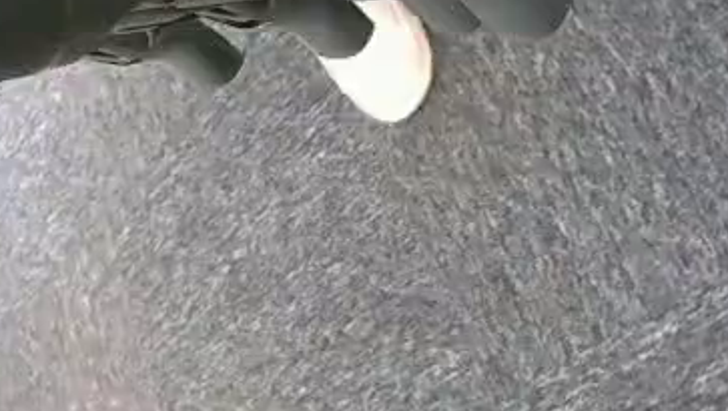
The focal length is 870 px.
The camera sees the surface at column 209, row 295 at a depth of 40.6 inches.
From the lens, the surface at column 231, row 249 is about 39.8 inches away.
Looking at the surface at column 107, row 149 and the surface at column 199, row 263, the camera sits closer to the surface at column 199, row 263.
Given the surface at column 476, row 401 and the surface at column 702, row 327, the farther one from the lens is the surface at column 476, row 401.
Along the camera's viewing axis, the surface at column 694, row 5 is 26.0 inches out.
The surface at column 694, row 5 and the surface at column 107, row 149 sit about 32.6 inches from each other.
